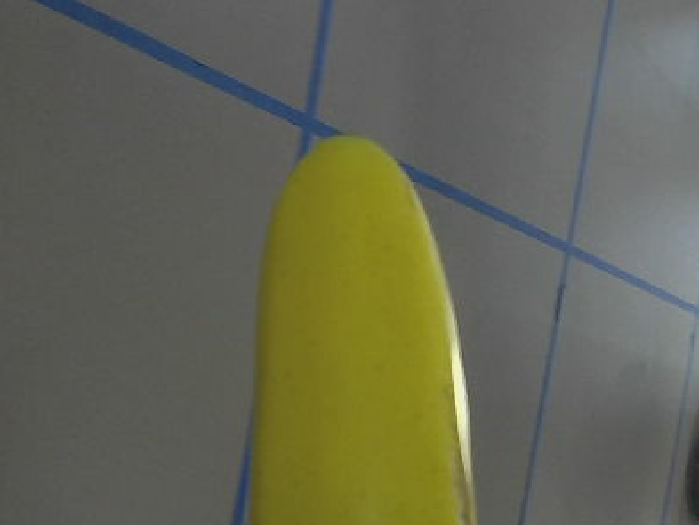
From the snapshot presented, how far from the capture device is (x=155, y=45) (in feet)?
1.550

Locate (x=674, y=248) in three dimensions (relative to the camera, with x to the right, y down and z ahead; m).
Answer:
(0.413, -0.017, 1.075)

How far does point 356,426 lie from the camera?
13.9cm

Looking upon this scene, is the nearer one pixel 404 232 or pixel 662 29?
pixel 404 232

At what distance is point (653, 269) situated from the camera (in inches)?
40.49

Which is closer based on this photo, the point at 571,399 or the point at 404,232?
the point at 404,232

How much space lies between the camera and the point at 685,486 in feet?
3.904

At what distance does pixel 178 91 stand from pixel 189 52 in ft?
0.081

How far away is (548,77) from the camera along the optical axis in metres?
0.805

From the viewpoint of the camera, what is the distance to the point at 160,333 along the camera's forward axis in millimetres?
487

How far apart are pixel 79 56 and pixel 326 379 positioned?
0.348 meters

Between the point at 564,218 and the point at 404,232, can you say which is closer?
the point at 404,232

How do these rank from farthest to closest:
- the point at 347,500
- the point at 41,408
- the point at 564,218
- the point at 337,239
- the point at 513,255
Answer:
the point at 564,218 > the point at 513,255 > the point at 41,408 > the point at 337,239 > the point at 347,500

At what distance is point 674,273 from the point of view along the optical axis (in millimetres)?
1083

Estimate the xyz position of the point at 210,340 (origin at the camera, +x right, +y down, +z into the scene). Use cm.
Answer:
(-8.8, 4.9, 51.6)

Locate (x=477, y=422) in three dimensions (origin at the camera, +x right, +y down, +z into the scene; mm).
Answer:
(118, 148, 758)

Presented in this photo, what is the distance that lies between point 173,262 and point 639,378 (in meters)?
0.723

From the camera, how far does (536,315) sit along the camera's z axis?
82.6 centimetres

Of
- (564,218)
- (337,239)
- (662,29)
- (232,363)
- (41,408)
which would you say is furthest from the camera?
(662,29)

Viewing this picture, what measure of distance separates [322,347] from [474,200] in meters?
0.593

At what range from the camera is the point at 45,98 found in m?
0.424

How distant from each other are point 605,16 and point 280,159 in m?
0.486

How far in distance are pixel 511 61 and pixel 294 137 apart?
0.279 meters
